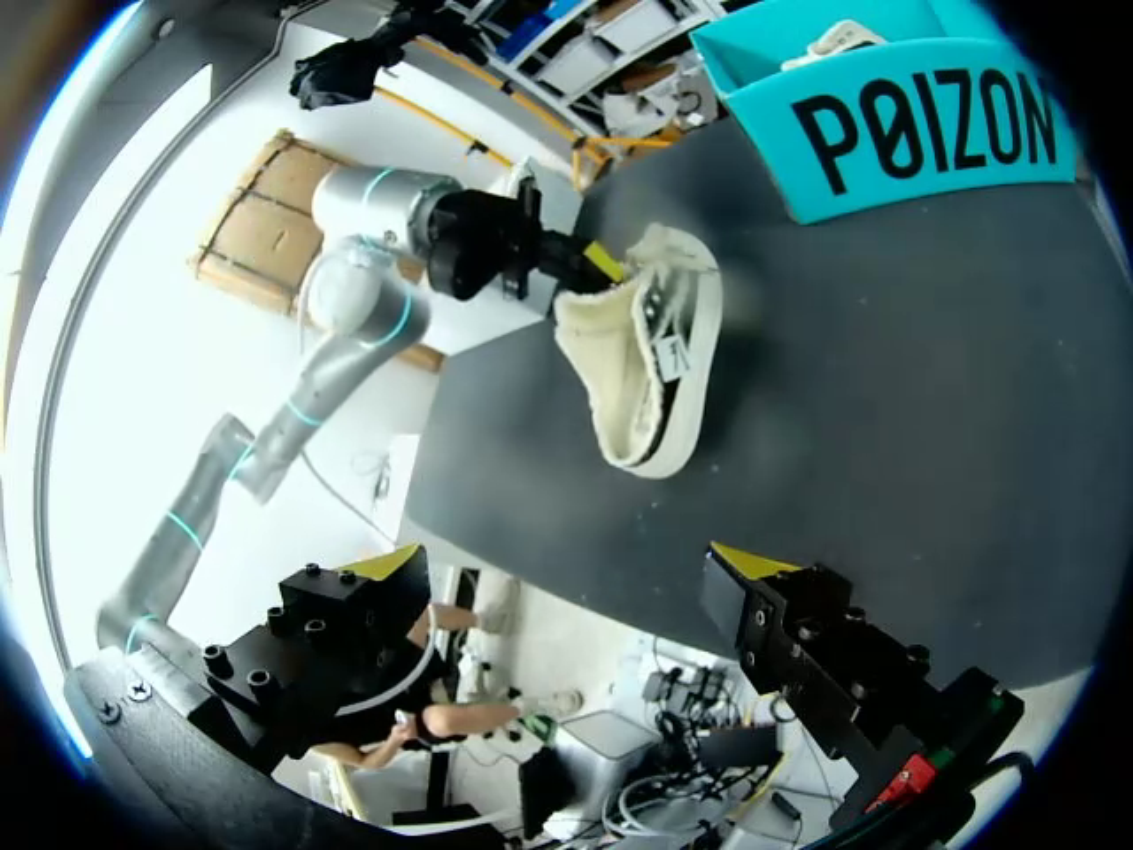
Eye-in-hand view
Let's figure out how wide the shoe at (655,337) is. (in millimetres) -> 139mm.
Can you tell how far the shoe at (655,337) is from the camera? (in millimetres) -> 282mm.
